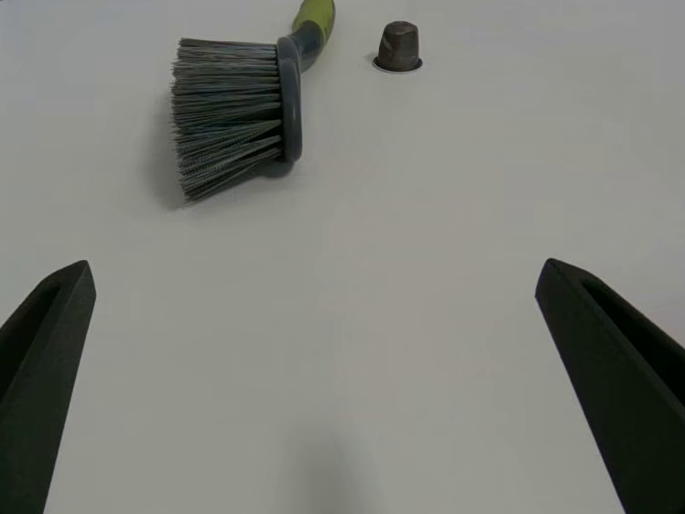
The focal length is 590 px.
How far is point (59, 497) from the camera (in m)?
0.20
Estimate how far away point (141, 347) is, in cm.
24.5
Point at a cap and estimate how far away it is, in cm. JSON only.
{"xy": [397, 47], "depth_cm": 41.8}
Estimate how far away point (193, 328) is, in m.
0.25
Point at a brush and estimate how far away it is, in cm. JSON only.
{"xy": [243, 96], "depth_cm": 32.1}
